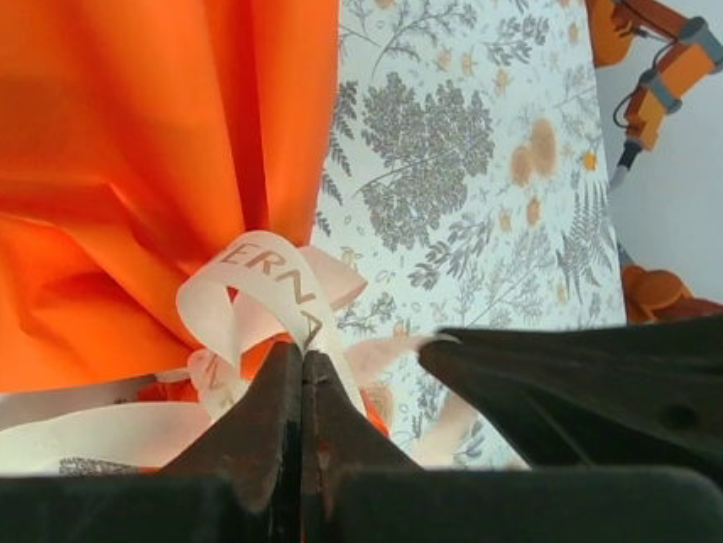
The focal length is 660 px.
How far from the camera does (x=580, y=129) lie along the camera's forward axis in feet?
1.975

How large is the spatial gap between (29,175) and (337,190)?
0.635 ft

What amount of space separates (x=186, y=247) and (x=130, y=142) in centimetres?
4.4

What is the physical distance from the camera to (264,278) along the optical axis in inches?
6.16

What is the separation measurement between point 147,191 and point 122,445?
102mm

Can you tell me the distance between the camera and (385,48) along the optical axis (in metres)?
0.397

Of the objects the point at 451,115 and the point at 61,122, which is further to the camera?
the point at 451,115

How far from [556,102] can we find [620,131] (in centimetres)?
16.6

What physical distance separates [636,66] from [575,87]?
119mm

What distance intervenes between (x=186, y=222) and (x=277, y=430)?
0.461 feet

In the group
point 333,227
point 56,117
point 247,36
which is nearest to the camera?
point 56,117

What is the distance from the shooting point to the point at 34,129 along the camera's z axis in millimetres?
188

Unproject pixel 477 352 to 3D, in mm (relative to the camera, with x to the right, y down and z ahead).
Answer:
(34, 24, 204)

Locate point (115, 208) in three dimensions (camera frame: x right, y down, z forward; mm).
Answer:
(-82, -21, 213)

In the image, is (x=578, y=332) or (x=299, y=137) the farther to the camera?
(x=299, y=137)

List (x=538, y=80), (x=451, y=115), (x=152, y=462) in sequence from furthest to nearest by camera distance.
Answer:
(x=538, y=80)
(x=451, y=115)
(x=152, y=462)

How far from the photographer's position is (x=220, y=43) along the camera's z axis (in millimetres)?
227

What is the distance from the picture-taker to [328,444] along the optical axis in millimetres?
89

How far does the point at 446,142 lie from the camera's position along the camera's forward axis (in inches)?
17.56

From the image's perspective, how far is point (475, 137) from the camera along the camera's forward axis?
1.553 ft

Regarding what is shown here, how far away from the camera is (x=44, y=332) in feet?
0.620

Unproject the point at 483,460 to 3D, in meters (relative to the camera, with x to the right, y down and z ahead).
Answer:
(0.087, 0.136, 0.483)

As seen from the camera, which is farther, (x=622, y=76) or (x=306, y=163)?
(x=622, y=76)
